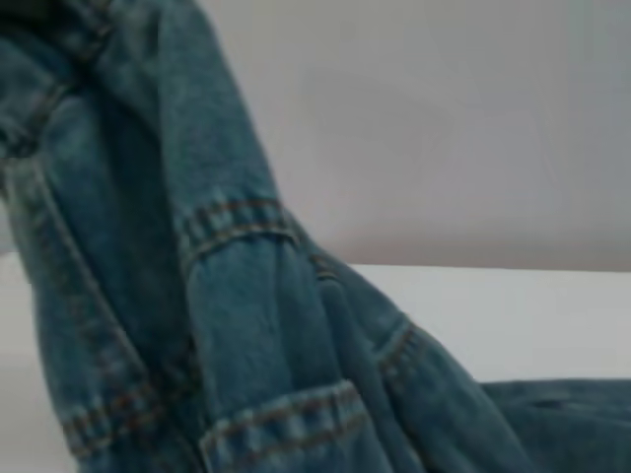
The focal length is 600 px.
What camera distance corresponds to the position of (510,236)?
0.363 metres

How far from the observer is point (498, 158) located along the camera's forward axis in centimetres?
33.9

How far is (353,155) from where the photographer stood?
0.380 metres

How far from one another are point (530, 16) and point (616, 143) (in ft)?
0.256

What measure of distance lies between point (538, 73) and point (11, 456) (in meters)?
0.342

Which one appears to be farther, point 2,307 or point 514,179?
point 2,307

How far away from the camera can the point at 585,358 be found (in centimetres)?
27.5

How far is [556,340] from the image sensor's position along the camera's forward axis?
29.2 cm

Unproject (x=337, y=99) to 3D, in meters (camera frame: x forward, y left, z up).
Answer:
(0.361, -0.009, 0.084)

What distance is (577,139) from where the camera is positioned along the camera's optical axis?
0.312 metres

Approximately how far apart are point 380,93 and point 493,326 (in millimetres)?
146

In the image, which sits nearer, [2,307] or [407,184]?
[407,184]

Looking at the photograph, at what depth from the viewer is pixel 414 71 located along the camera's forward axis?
331mm

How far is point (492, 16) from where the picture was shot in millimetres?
296

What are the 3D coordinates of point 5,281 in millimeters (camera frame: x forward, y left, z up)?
(587, 308, -42)

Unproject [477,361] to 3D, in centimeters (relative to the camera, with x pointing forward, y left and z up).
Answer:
(29.1, -7.5, -6.0)

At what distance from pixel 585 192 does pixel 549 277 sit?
0.169ft

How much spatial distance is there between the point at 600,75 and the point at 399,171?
0.124 metres

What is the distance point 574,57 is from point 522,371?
15.2cm

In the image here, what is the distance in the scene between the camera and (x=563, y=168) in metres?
0.324
